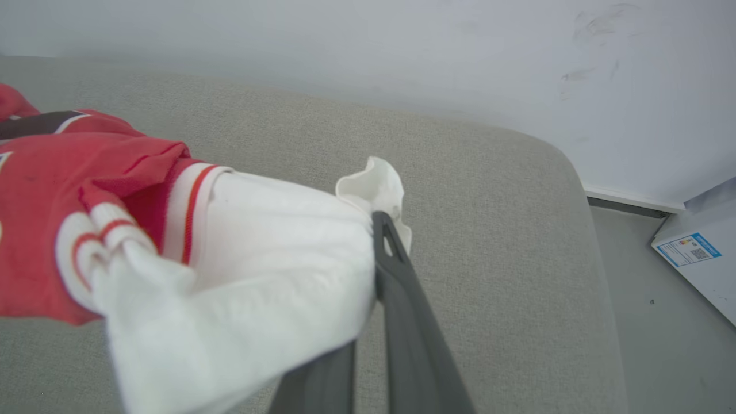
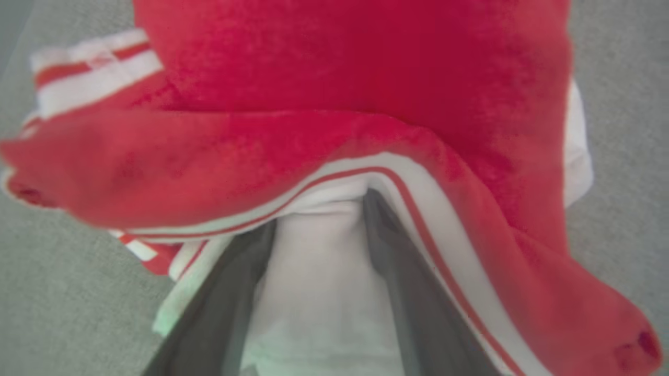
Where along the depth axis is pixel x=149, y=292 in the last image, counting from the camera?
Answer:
4.3 in
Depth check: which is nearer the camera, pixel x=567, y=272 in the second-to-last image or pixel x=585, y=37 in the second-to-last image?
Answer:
pixel x=567, y=272 in the second-to-last image
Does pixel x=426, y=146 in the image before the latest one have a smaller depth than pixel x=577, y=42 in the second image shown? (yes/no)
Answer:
no
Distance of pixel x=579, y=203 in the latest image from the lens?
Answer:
3.7 in
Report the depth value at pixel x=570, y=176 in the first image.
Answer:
15.8 in
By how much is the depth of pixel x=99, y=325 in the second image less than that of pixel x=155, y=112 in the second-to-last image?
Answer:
10.5 in
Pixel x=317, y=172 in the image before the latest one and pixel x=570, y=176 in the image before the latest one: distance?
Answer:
14.2 in
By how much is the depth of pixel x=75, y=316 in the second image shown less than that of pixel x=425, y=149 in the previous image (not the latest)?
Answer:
10.6 in
